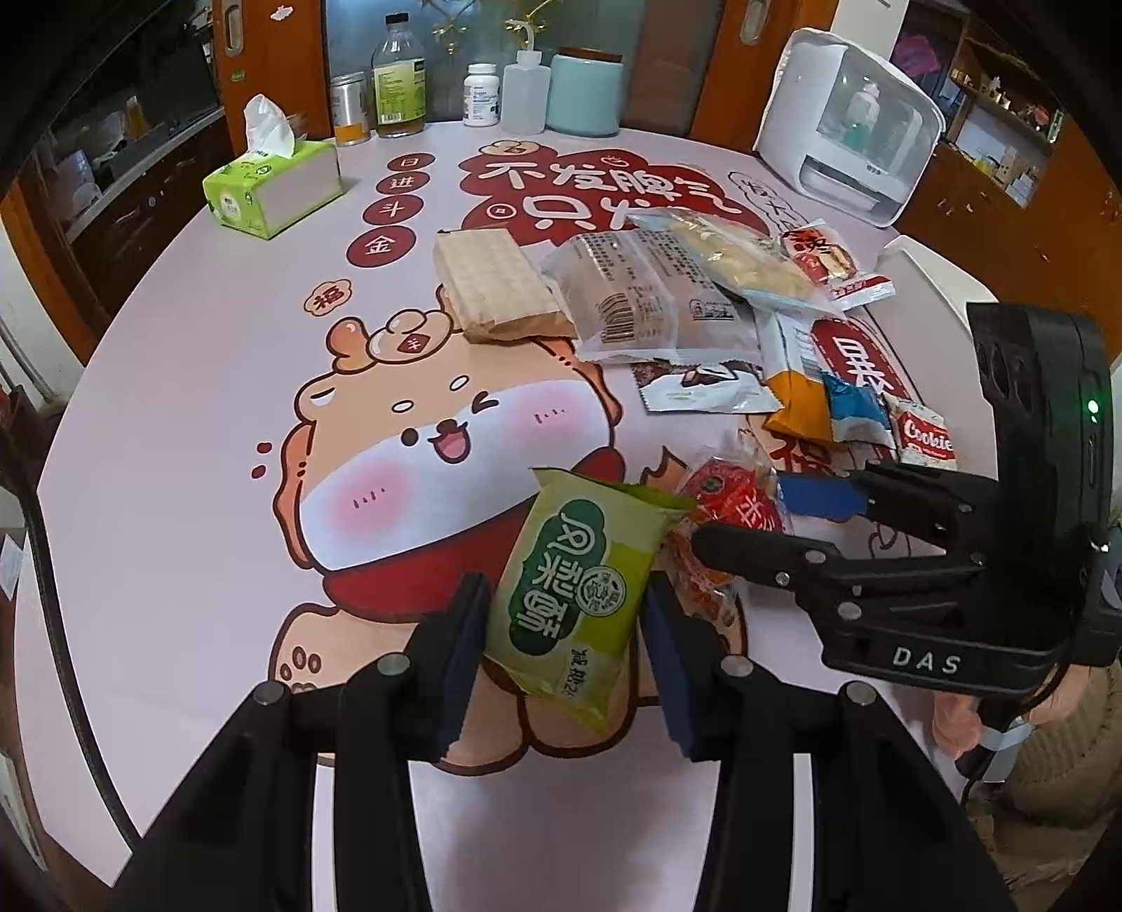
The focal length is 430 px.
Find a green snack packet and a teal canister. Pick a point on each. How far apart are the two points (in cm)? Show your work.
Green snack packet: at (574, 577), depth ≈ 11.2 cm
Teal canister: at (578, 106), depth ≈ 41.7 cm
Difference across the image ≈ 51.9 cm
Depth difference = 41.7 - 11.2 = 30.5 cm
Distance = sqrt(difference across the image^2 + depth difference^2) = sqrt(51.9^2 + 30.5^2) = 60.2 cm
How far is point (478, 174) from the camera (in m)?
0.357
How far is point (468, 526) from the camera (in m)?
0.182
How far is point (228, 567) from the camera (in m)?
0.156
